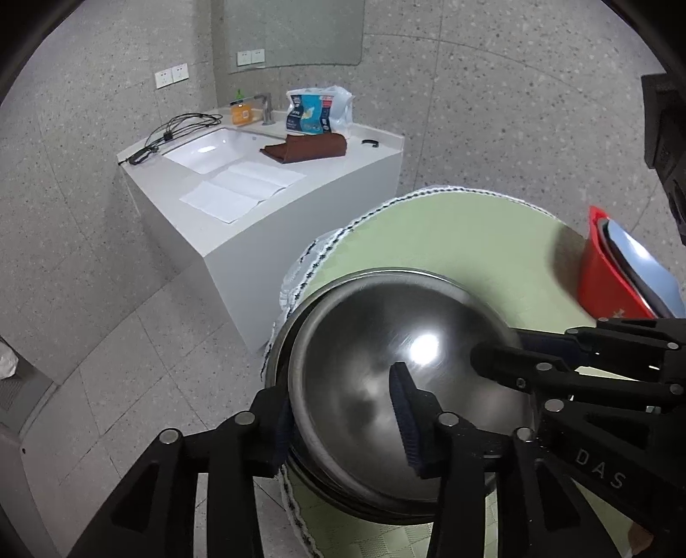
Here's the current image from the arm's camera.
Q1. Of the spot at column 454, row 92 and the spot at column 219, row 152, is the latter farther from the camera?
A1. Yes

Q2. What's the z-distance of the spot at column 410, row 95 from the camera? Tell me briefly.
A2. The camera is 49.6 cm from the spot at column 410, row 95.

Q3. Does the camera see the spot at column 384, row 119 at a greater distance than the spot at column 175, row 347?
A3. No

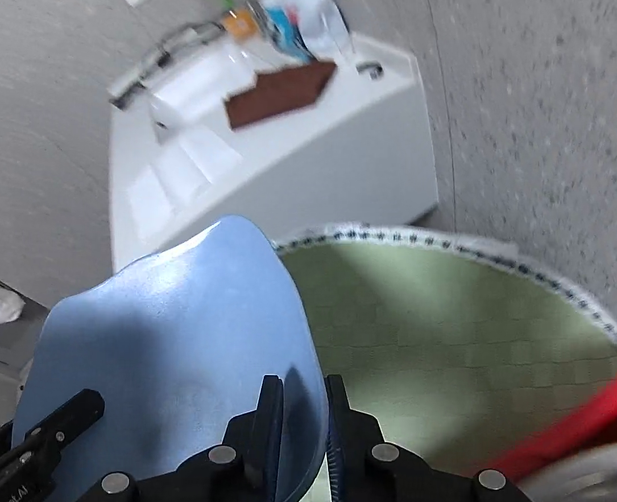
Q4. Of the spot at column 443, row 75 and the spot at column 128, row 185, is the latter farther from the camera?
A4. Yes

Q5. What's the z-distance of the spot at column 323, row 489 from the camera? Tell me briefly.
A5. The camera is 19.0 cm from the spot at column 323, row 489.

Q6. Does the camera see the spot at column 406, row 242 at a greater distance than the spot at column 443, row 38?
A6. No

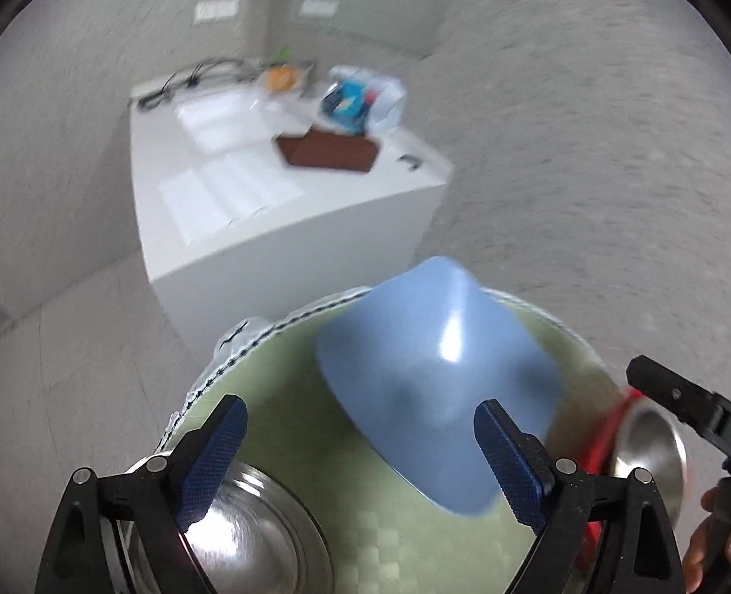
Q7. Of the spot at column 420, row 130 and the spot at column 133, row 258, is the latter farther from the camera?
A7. Yes

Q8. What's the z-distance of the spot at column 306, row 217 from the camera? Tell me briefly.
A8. The camera is 55.2 cm from the spot at column 306, row 217.

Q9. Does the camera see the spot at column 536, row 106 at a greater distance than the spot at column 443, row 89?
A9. No

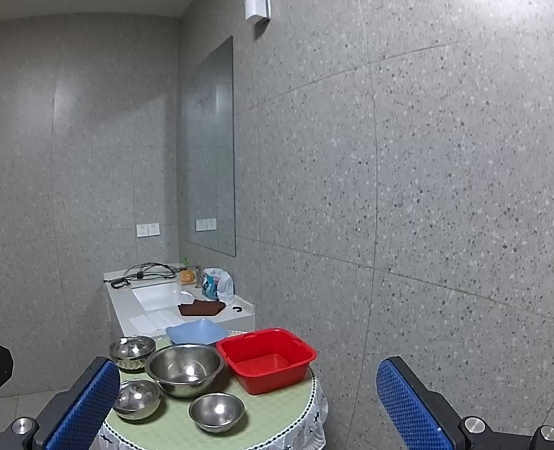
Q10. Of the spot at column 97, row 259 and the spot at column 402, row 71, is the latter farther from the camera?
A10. No

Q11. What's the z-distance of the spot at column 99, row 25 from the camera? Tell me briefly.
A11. The camera is 176.3 cm from the spot at column 99, row 25.

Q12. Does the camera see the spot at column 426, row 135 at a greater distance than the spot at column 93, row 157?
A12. No

